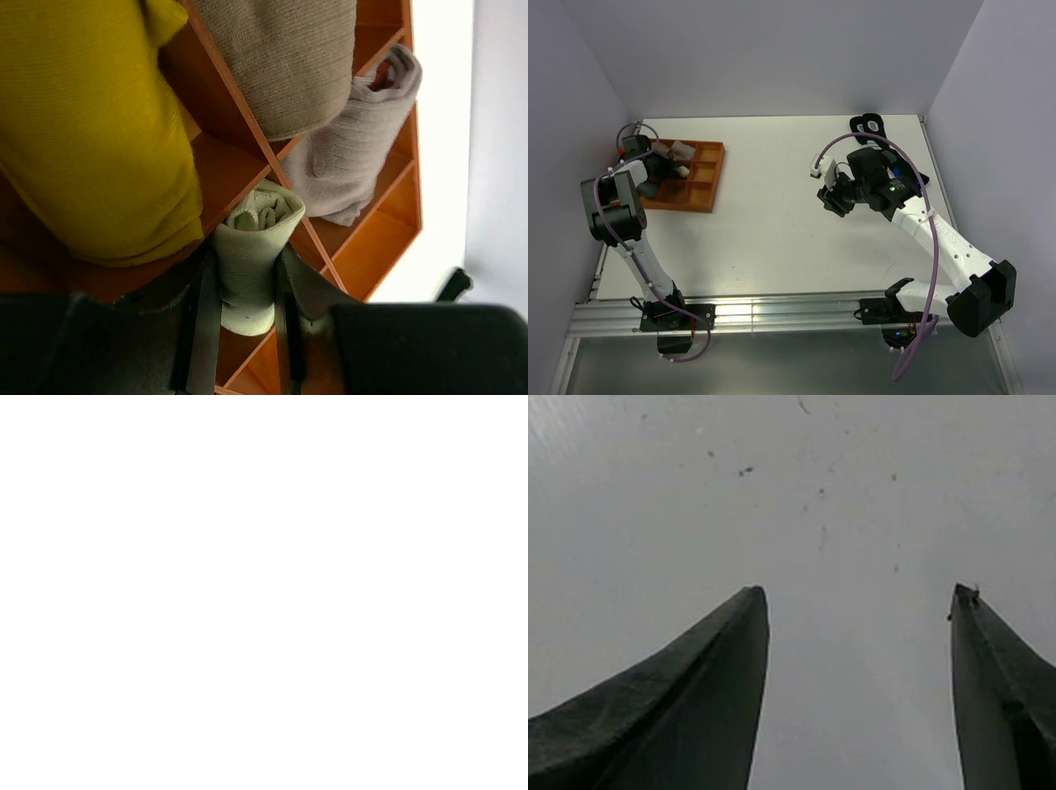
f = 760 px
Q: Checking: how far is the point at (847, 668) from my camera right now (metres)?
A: 0.339 metres.
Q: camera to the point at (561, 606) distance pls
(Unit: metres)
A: 0.332 metres.
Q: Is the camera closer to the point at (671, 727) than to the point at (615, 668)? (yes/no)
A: Yes.
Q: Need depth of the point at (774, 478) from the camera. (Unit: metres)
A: 0.322 metres.
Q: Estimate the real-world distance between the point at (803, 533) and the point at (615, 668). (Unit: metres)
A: 0.099 metres.
